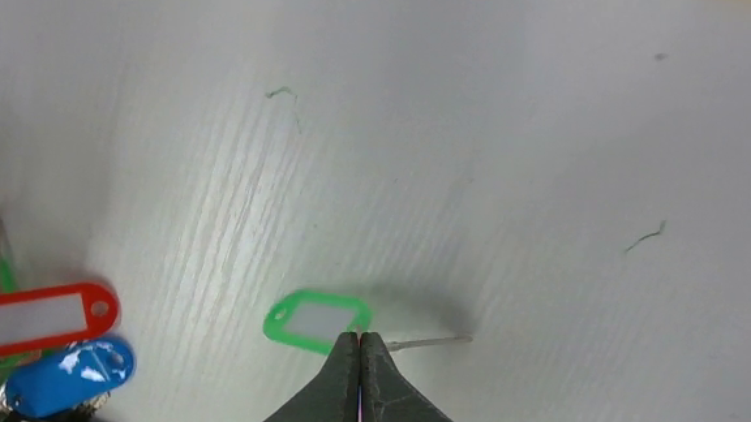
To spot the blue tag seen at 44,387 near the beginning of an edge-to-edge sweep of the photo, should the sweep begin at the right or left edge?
left
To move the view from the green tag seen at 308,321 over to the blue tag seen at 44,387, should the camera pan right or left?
left
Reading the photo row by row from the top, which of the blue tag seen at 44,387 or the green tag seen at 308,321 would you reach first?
the green tag
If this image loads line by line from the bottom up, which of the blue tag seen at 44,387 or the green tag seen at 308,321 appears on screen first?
the blue tag
